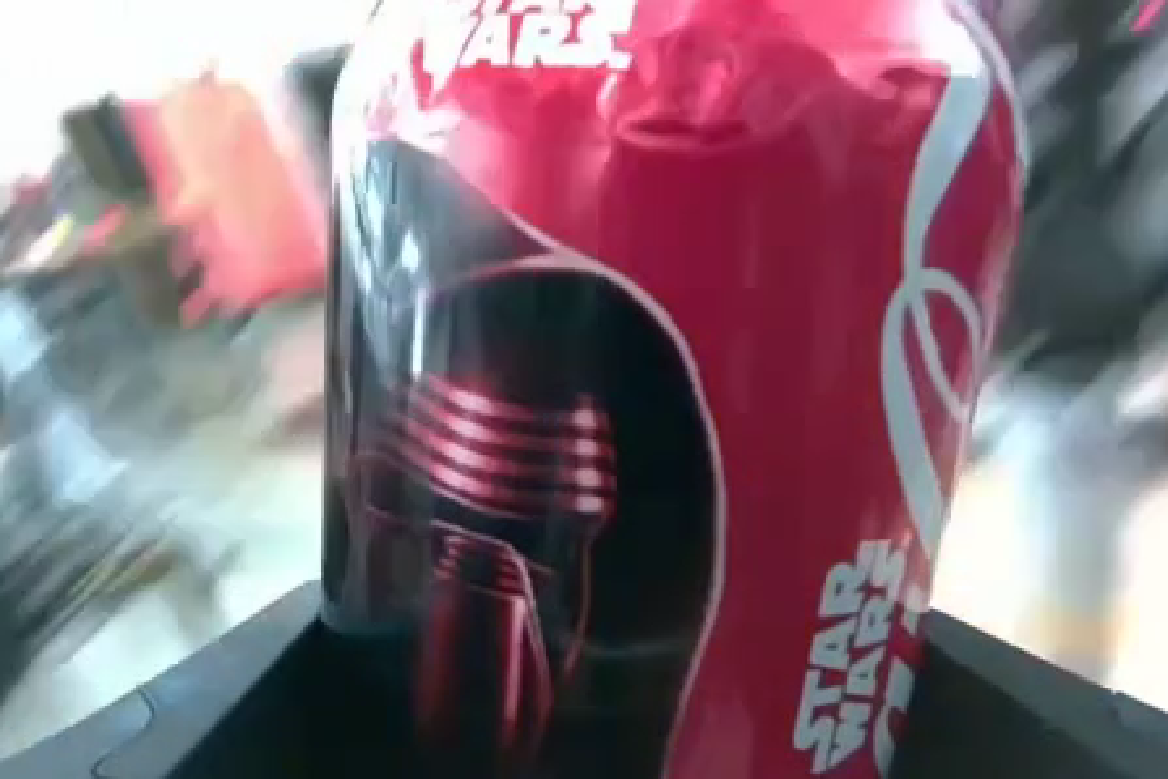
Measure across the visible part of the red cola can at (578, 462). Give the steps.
Real span: about 5.8 cm
Endpoints: (324, 453), (954, 476)
Apparent span = sqrt((954 - 324)^2 + (476 - 453)^2) = 630 px
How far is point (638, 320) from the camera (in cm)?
6.5
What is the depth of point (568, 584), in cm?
7.0
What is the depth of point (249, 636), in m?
0.087
